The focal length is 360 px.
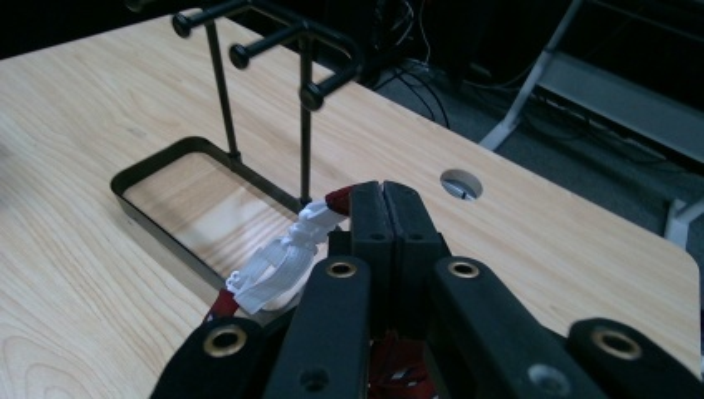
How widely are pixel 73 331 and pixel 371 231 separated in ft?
0.912

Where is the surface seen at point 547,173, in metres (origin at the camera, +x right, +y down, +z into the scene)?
(0.826, -0.108, 1.517)

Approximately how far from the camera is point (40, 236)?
30.1cm

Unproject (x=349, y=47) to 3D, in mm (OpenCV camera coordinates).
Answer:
(-1, -80, 190)

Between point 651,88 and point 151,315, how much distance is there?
1838mm

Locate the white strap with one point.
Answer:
(278, 258)

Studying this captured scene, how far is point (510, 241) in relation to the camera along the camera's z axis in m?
0.366

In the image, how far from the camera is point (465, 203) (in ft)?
1.294

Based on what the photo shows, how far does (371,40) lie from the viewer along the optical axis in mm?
1650

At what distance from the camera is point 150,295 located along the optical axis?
0.915 ft

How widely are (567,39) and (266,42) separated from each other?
1.611 meters

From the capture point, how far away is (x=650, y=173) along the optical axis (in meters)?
1.629

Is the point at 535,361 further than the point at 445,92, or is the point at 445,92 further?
the point at 445,92

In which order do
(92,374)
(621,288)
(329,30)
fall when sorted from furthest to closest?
(621,288), (92,374), (329,30)

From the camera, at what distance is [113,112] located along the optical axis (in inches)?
16.45

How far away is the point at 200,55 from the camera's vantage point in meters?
0.525

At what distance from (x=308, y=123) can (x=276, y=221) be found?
0.114 meters

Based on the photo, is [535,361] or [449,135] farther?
[449,135]
